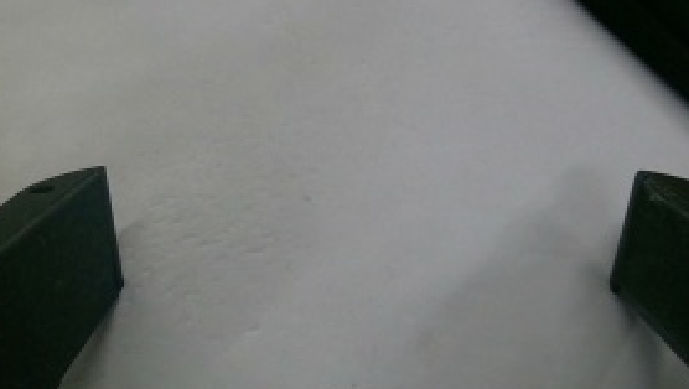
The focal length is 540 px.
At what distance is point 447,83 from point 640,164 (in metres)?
0.044

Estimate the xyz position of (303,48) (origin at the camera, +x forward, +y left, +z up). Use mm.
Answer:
(121, 9, 33)

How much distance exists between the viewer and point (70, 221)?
76 mm

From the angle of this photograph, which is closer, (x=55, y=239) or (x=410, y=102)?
(x=55, y=239)

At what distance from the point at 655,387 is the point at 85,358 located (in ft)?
0.323

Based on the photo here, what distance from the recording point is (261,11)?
126mm

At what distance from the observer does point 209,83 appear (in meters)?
0.116

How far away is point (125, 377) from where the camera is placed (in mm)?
89

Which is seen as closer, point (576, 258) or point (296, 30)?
point (576, 258)

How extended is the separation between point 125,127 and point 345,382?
0.067m

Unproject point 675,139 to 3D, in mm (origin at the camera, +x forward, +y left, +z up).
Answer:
(116, -71, 12)

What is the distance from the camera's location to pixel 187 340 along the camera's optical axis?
0.092 m

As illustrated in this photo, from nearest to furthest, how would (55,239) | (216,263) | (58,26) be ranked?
1. (55,239)
2. (216,263)
3. (58,26)

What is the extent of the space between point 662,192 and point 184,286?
0.079m

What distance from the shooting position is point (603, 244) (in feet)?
0.342

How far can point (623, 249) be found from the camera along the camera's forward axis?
88 millimetres

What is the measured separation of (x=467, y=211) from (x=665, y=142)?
0.157ft

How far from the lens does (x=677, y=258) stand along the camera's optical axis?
0.075 meters

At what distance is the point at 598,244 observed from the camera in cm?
10.4

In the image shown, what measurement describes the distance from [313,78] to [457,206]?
0.137ft

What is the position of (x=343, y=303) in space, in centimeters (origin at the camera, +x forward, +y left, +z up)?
(9.6, 0.0, -2.0)

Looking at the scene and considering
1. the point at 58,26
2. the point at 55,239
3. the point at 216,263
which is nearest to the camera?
the point at 55,239

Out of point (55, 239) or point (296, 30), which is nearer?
point (55, 239)
